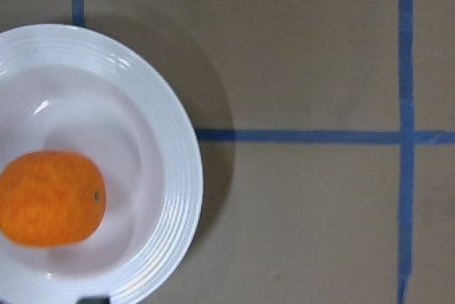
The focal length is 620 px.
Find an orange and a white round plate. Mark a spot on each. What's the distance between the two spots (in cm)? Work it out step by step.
Orange: at (49, 191), depth ≈ 42.0 cm
White round plate: at (43, 87), depth ≈ 46.5 cm
Offset across the image ≈ 7.3 cm
Depth offset = 46.5 − 42.0 = 4.5 cm
Total distance = √(offset across the image² + depth offset²) = √(7.3² + 4.5²) = 8.6 cm
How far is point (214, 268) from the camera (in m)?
0.477
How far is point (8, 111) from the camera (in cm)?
47.3
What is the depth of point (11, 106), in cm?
47.1
